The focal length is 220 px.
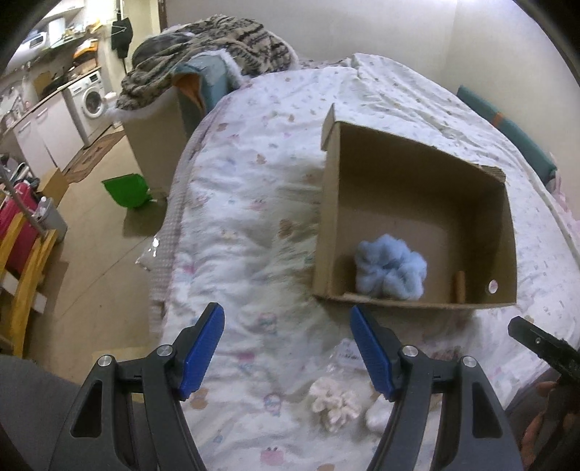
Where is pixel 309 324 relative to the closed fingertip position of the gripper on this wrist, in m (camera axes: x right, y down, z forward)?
(0.024, 0.052, 0.105)

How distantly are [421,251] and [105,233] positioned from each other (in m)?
1.328

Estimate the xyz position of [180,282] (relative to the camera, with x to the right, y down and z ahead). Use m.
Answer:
(-0.139, 0.047, 0.267)

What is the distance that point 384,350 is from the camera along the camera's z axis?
0.073 m

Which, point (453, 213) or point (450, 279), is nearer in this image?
point (450, 279)

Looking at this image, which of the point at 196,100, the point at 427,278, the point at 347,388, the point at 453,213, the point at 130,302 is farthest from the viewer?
the point at 130,302

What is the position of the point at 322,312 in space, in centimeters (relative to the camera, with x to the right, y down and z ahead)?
(4.1, 7.6, 24.6)

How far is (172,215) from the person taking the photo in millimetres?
333

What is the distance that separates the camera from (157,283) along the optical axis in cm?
30.5

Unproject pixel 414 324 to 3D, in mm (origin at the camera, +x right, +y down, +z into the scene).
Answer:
(165, 101, 244)

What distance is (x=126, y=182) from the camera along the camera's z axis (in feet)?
2.640

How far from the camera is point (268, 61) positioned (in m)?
0.628

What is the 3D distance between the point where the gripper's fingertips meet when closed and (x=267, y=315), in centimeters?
11.9

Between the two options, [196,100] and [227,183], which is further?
[196,100]

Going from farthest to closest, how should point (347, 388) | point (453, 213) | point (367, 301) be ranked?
point (453, 213) → point (347, 388) → point (367, 301)

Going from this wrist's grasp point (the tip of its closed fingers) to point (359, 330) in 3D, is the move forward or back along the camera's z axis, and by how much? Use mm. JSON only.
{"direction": "back", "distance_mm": 33}

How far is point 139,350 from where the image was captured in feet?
1.628

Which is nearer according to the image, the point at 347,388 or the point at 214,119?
the point at 347,388

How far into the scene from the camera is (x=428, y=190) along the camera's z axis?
0.295 meters

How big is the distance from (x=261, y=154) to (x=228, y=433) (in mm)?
436

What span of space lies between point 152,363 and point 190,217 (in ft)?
0.898

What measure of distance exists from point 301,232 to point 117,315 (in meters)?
0.870

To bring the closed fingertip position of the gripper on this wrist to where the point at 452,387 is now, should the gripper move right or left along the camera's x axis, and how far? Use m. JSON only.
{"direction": "right", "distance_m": 0.062}

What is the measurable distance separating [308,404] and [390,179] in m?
0.314

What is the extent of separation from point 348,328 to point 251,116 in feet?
1.417

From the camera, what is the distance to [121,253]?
851mm

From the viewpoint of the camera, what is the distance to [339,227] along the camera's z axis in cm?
29.4
